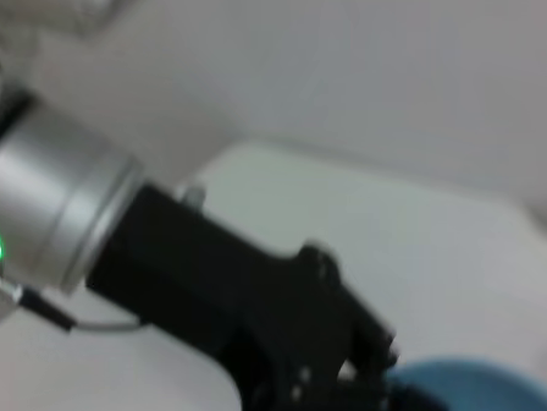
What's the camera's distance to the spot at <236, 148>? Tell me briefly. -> About 80.5 cm.
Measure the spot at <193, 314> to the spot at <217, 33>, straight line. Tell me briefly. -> Roughly 49.7 cm.
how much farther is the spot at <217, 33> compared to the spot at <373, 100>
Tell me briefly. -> Just about 10.1 cm.
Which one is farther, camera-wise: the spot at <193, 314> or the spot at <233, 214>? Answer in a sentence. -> It would be the spot at <233, 214>.
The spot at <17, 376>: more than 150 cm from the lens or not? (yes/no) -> No
